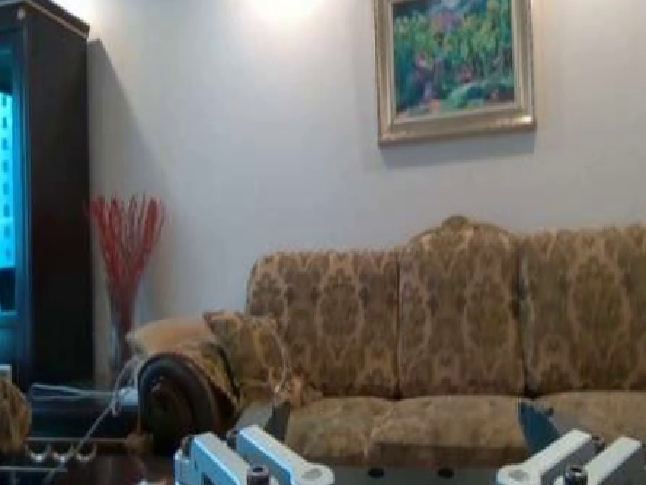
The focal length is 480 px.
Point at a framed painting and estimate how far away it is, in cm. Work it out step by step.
Location: (453, 31)
Opposite edges: (376, 51), (531, 46)
Apparent size = √((531 − 376)² + (51 − 46)²) = 155 px
Actual size ≈ 77.5 cm
Depth = focal length × actual size / apparent size = 480 × 77.5 / 155 = 240.0 cm
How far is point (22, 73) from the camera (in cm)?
245.7
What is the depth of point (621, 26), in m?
2.199
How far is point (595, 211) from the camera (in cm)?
220.3
